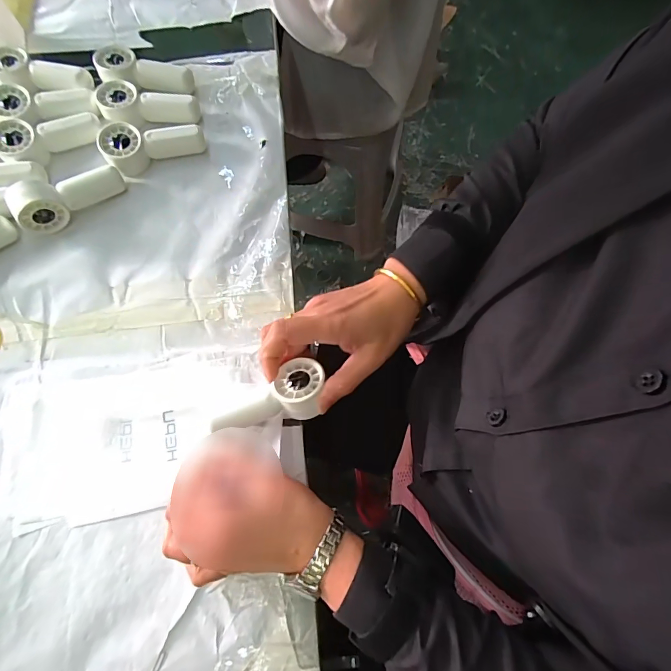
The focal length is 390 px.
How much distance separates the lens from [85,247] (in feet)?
1.38

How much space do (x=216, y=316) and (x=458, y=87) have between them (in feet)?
4.86

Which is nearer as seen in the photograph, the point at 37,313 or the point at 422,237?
the point at 422,237

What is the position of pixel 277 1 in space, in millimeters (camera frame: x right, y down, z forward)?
(-74, -427, 502)

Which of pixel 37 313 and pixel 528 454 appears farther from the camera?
pixel 37 313

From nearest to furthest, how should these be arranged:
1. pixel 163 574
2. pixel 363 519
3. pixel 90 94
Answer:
pixel 163 574 → pixel 90 94 → pixel 363 519

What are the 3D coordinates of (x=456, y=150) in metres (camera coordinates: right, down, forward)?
(0.423, -0.646, 1.370)

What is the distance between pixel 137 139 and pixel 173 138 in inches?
1.52

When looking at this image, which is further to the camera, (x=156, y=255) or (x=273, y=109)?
(x=273, y=109)

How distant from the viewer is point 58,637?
32.4 centimetres

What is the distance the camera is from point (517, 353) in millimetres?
211

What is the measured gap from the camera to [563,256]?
0.19m

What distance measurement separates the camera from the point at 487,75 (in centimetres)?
147.1

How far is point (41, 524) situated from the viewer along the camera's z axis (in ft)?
1.14

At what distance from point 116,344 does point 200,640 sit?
0.28 m

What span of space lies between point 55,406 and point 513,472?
15.80 inches

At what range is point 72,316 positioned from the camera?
1.328 ft

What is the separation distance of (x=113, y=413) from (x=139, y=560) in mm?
132

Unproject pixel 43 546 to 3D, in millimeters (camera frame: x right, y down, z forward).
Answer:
(-256, 185, 344)

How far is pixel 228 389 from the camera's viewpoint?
38.1cm

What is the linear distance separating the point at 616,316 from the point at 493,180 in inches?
9.12

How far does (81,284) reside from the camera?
1.354 feet

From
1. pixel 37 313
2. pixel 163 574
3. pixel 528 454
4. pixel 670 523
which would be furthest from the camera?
pixel 37 313
